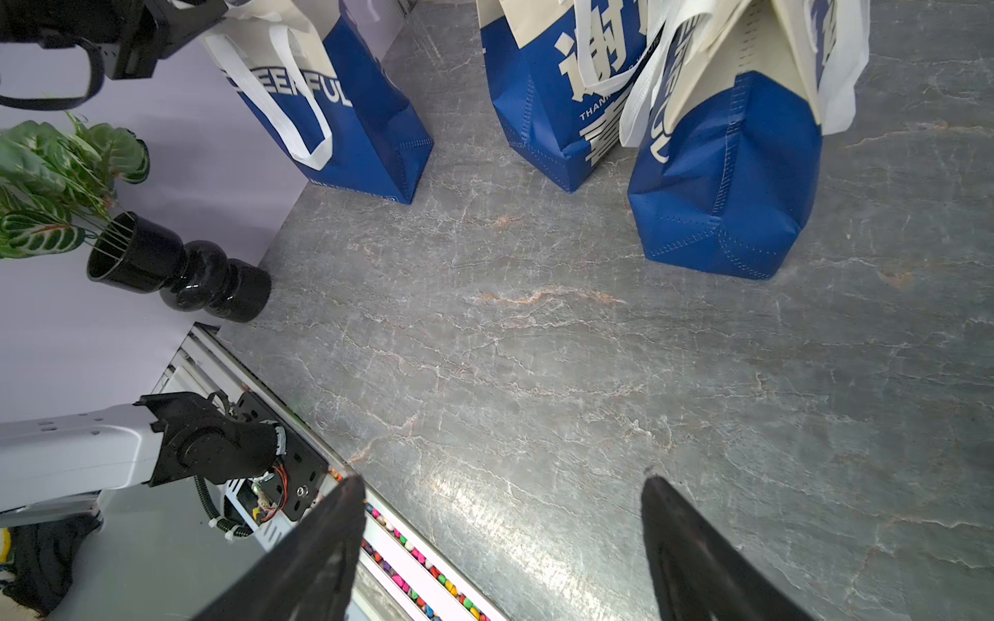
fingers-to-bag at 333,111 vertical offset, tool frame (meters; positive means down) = -0.093
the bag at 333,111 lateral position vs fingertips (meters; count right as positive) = -0.197
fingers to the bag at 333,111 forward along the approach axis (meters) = 0.389
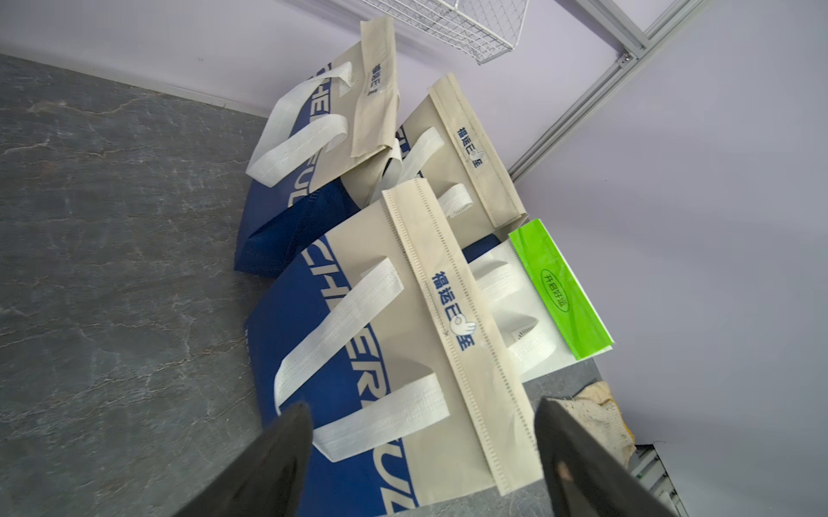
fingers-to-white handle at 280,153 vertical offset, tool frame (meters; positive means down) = -0.045
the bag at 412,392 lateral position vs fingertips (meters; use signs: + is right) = -0.003
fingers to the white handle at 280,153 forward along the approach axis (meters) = 0.221
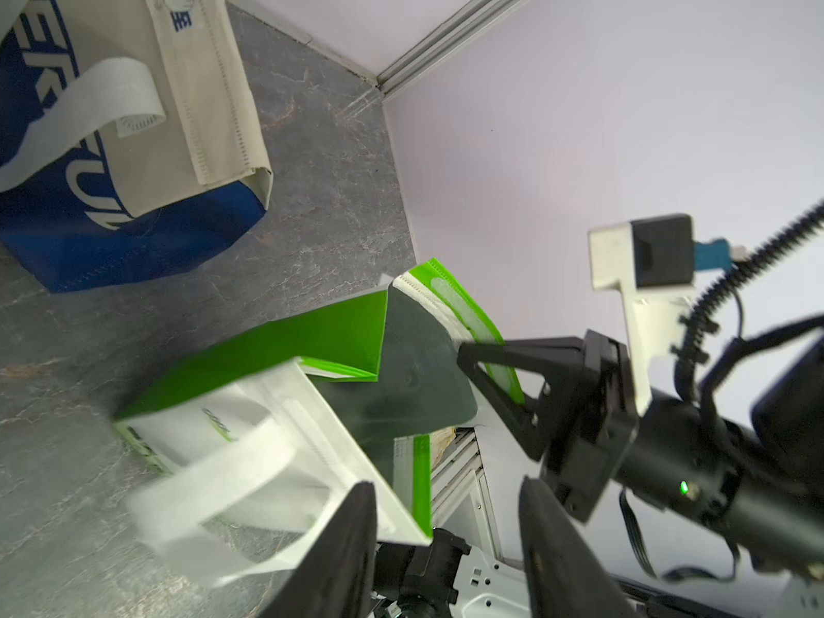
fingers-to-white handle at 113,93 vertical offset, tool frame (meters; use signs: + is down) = -0.098
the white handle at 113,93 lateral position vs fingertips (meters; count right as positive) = -0.158
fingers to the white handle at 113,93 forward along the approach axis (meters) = 0.129
